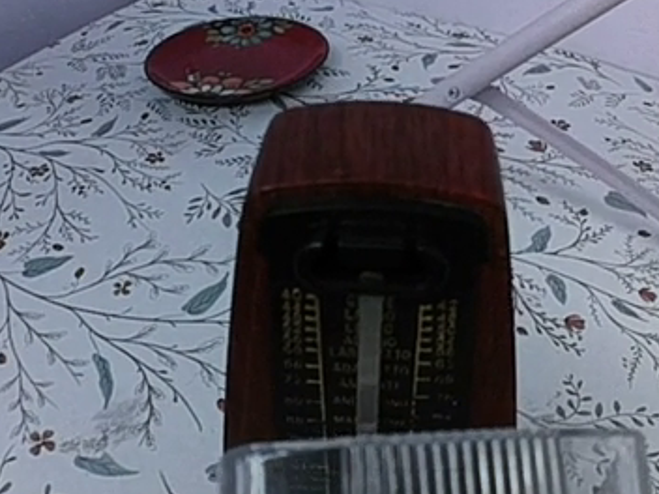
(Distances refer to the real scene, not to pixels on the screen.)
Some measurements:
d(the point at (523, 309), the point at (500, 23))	36.5 cm
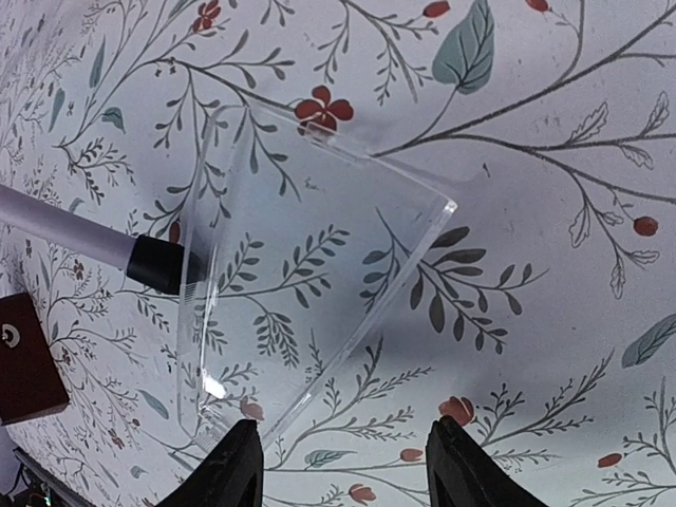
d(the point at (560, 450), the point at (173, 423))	17.7 cm
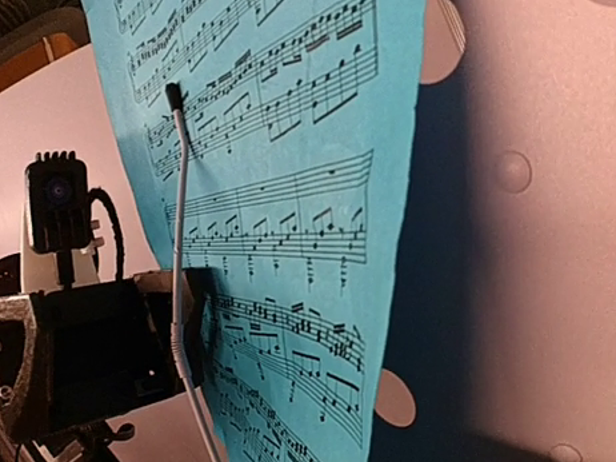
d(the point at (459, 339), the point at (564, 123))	5.6 cm
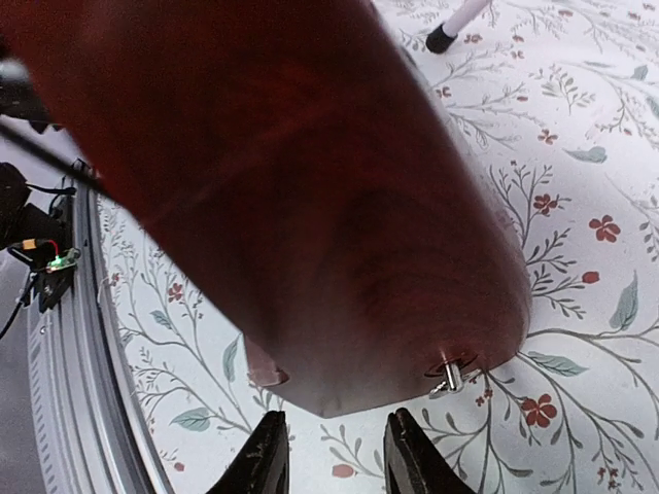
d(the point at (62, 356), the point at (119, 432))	12.8 cm
